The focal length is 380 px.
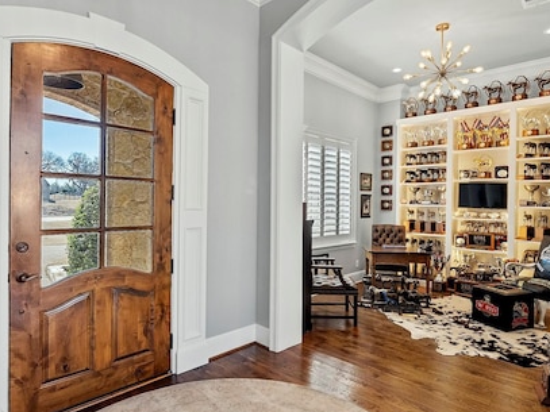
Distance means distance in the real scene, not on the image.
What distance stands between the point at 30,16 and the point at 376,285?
486cm

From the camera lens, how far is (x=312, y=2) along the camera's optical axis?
9.90 feet

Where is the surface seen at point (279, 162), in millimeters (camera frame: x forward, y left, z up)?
(3345, -40, 385)

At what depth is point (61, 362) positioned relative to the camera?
2370mm

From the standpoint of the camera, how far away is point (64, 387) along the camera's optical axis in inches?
93.6

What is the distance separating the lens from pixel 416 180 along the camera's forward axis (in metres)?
6.50

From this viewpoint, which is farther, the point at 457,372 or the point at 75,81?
the point at 457,372

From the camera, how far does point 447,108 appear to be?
618 centimetres

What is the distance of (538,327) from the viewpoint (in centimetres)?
405

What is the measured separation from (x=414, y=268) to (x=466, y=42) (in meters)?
3.12

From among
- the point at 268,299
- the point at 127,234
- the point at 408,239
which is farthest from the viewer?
the point at 408,239

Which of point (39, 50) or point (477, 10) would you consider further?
point (477, 10)

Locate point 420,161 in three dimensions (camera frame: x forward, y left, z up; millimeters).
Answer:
(6505, -2533, 778)

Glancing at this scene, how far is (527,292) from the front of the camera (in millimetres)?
3986

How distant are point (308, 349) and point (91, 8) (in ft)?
10.3

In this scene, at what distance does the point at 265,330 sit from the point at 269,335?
0.25 feet

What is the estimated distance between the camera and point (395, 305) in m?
4.77

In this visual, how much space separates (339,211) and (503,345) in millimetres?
3087

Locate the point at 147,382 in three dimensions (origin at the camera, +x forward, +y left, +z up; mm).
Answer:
(2804, 910, -1270)

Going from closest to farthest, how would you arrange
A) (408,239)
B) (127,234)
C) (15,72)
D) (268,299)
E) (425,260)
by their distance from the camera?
1. (15,72)
2. (127,234)
3. (268,299)
4. (425,260)
5. (408,239)

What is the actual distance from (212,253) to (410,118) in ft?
15.5

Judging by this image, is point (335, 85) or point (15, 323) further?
point (335, 85)

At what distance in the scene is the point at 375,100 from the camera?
6815 mm
